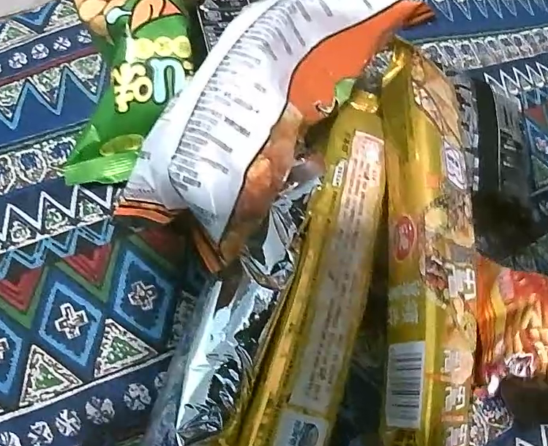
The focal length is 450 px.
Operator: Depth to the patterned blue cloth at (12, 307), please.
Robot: 17.1 centimetres
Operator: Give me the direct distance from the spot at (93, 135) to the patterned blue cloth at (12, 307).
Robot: 8.5 centimetres
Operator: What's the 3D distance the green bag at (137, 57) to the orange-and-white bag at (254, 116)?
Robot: 6.5 centimetres
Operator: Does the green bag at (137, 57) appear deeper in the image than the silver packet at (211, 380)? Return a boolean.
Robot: true
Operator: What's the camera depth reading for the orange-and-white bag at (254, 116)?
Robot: 16.2 centimetres
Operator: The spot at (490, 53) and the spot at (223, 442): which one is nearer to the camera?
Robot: the spot at (223, 442)
